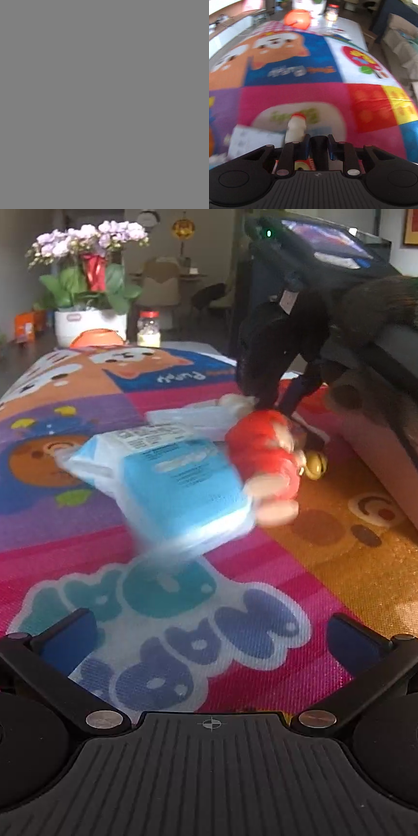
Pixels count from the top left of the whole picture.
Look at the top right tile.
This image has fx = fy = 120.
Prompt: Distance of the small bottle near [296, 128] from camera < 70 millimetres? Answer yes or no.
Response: no

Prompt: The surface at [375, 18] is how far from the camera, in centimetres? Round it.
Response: 138 centimetres

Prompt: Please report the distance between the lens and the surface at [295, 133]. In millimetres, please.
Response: 119 millimetres

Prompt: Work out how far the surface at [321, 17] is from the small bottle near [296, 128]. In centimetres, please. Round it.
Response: 98 centimetres

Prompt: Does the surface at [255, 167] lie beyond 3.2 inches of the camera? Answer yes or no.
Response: no

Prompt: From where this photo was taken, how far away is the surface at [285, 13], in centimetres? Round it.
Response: 189 centimetres

